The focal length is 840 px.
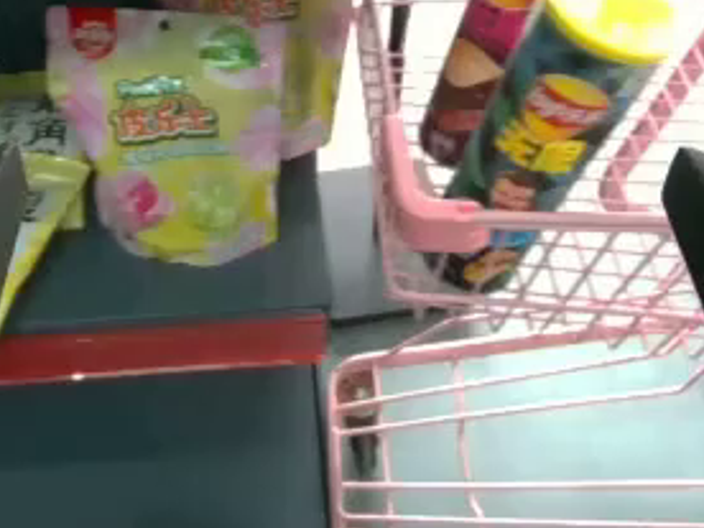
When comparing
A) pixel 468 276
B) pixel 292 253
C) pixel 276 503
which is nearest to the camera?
pixel 468 276

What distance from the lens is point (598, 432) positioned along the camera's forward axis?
1239mm

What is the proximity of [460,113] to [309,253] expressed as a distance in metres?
0.179

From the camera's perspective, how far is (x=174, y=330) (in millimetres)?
654

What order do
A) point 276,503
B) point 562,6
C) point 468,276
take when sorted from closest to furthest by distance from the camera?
point 562,6
point 468,276
point 276,503

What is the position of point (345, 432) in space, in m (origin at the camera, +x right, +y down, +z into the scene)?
(-0.011, 0.200, 1.024)

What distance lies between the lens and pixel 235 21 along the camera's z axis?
57.0 centimetres

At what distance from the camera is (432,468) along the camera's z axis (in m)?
1.174

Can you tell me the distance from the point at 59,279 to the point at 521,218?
1.296ft

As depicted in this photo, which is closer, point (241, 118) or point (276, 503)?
point (241, 118)

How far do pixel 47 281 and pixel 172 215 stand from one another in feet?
0.394

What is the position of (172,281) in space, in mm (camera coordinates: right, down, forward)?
(-147, 14, 670)

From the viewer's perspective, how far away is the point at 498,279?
552mm

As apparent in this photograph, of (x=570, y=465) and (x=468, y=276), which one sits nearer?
(x=468, y=276)

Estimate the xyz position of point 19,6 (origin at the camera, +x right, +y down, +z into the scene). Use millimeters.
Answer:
(-307, -237, 733)

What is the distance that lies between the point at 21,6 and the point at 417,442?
2.527 feet

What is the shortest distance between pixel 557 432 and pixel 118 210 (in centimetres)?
79.8

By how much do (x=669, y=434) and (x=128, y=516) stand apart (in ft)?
2.489

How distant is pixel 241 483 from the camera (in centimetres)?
99.7

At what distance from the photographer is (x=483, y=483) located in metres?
1.157

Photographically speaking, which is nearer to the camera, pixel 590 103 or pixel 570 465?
pixel 590 103

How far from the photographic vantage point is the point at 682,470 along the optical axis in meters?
1.221

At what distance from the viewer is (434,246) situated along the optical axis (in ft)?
1.492
